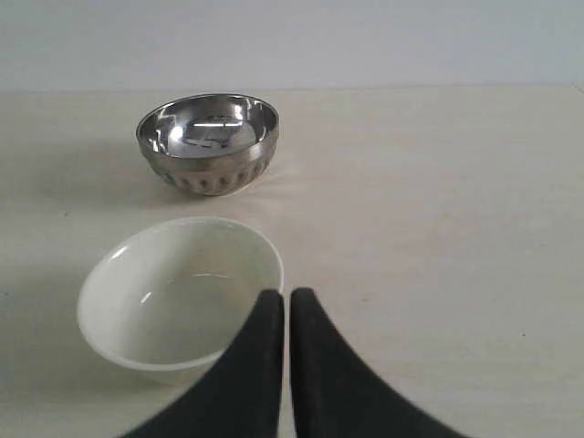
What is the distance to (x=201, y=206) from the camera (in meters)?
0.442

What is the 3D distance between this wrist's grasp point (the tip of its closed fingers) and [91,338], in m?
0.182

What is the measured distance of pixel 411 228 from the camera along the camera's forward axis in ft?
1.334

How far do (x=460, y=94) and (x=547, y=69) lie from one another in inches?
5.13

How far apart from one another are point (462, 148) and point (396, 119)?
0.327 feet

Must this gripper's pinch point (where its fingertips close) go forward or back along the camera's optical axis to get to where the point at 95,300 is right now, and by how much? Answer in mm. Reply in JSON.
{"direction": "forward", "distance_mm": 165}

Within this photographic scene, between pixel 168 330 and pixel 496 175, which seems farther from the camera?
pixel 496 175

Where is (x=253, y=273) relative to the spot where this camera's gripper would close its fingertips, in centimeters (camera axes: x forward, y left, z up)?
(20.6, 2.7, -2.1)

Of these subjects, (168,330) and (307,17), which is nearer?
(168,330)

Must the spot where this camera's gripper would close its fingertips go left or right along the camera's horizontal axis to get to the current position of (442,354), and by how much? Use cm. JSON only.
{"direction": "right", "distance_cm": 10.1}

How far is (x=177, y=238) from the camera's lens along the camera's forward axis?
13.21 inches

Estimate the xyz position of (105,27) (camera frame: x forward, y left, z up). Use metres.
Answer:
(0.635, 0.259, 0.241)

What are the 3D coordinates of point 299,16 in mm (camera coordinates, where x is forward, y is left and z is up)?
(617, -12, 250)

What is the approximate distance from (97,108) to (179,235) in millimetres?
394

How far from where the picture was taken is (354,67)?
65.9 centimetres

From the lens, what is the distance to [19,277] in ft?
1.209

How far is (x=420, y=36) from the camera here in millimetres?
628

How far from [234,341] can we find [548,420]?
25.8 cm

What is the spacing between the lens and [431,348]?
1.000 feet

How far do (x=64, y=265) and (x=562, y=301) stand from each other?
39.2cm

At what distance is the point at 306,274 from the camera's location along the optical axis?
14.31 inches

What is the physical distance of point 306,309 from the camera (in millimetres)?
102

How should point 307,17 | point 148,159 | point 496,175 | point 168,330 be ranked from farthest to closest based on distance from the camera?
point 307,17 > point 496,175 > point 148,159 > point 168,330

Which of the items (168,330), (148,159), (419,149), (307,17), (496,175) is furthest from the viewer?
(307,17)

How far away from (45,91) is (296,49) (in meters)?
0.389

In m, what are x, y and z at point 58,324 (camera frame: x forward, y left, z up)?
(0.328, 0.168, -0.090)
